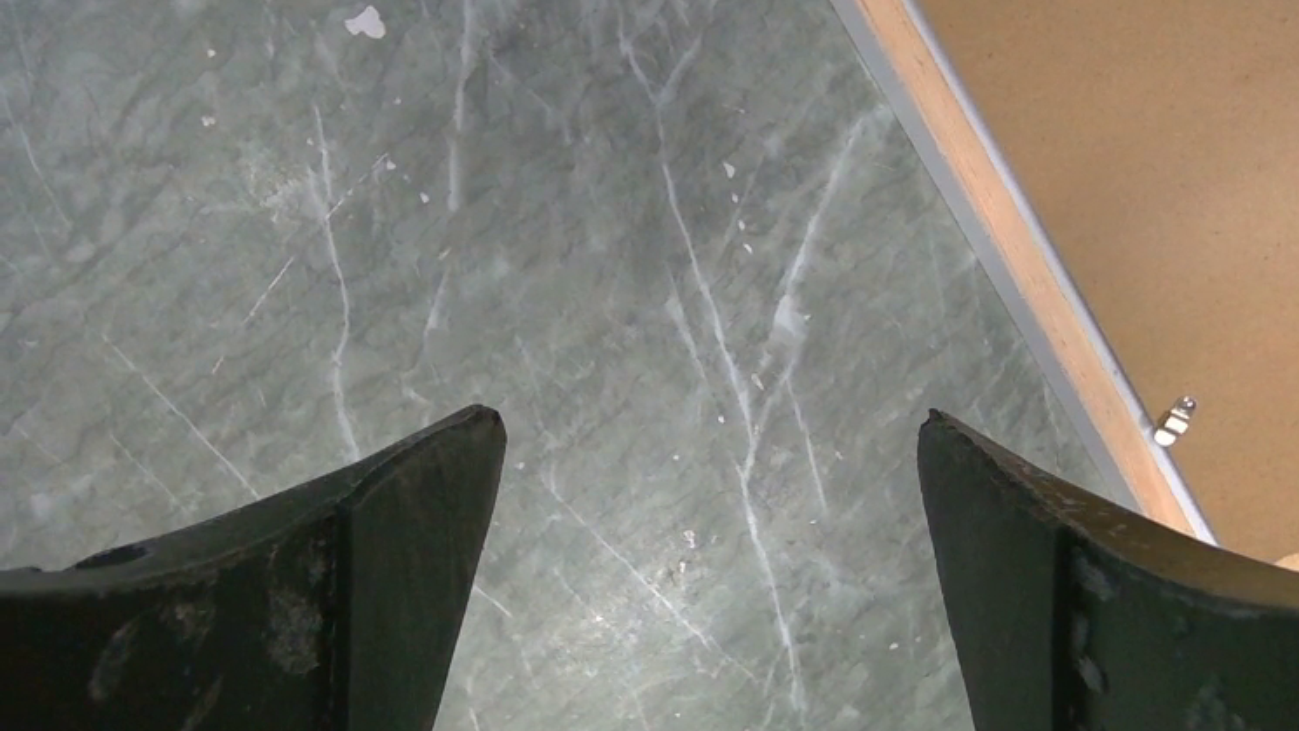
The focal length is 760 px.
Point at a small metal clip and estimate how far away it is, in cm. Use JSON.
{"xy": [1172, 424], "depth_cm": 31.1}
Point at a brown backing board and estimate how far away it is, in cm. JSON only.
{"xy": [1214, 61], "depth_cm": 24.7}
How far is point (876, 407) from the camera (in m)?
0.305
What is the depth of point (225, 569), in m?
0.070
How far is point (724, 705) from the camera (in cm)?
31.2
